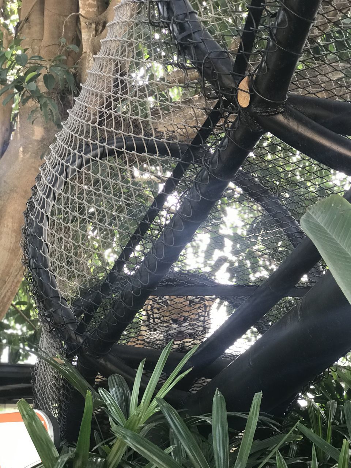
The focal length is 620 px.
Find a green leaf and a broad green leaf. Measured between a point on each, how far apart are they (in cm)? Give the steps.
Green leaf: pixel (170, 381), depth ≈ 171.6 cm
Broad green leaf: pixel (120, 392), depth ≈ 180.1 cm
Gap across the image ≈ 15.6 cm
Depth gap = 180.1 − 171.6 = 8.5 cm
Total distance = √(gap across the image² + depth gap²) = √(15.6² + 8.5²) = 17.8 cm
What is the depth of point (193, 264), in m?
1.951
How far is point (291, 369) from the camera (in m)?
1.655
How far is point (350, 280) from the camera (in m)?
1.054
